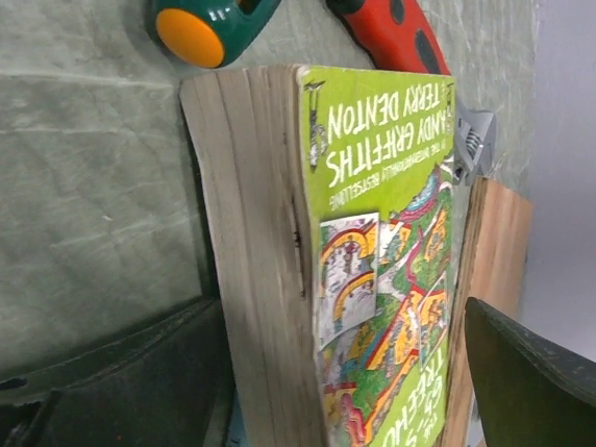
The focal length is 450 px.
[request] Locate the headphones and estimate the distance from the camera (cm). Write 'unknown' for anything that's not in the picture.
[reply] unknown
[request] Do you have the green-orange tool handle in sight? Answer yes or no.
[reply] Yes.
